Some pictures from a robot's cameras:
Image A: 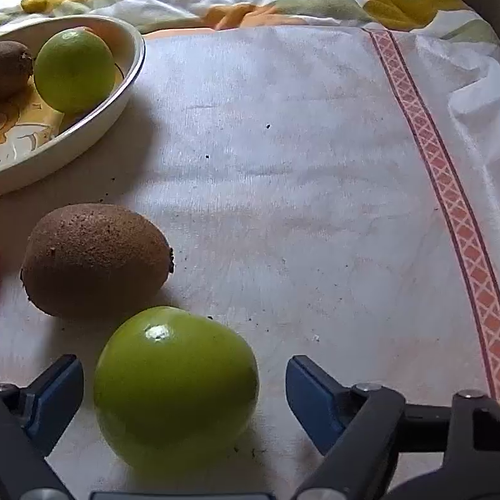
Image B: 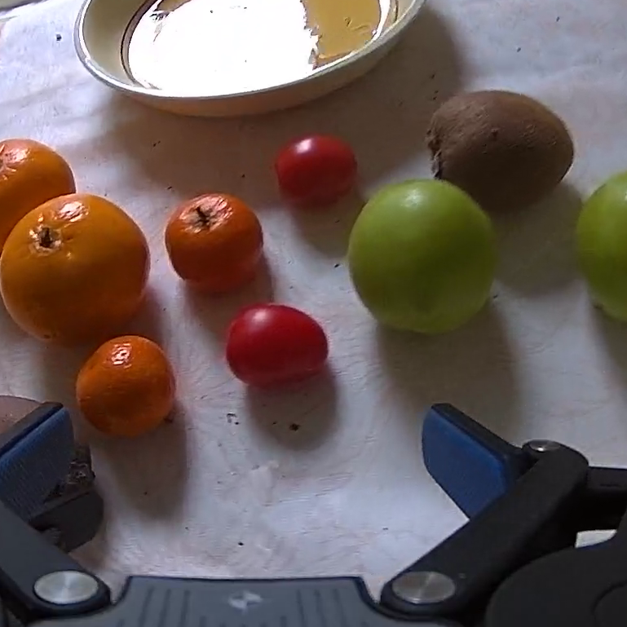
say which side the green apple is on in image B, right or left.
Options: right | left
right
